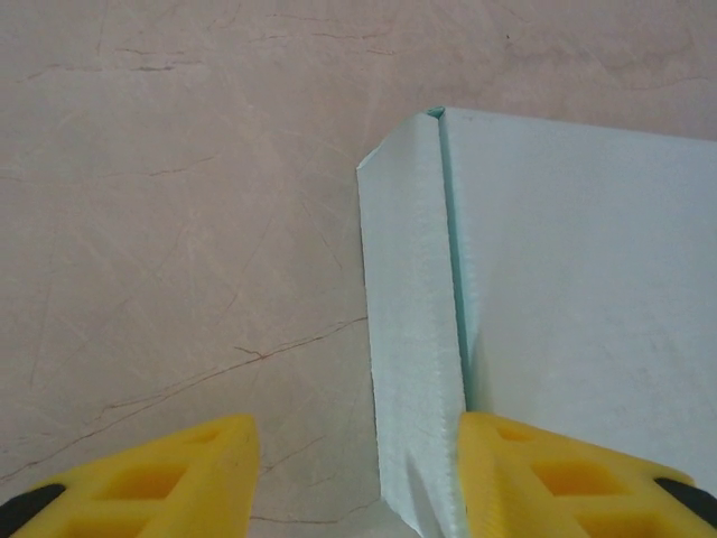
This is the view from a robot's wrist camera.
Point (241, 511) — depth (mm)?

Approximately 83 millimetres

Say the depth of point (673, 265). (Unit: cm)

Approximately 13.1 centimetres

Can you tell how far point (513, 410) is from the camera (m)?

Approximately 0.103 metres

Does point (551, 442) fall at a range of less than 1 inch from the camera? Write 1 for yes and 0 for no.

0

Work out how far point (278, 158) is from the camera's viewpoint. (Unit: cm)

Approximately 12.6 centimetres

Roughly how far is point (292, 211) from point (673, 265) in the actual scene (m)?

Approximately 0.115 metres

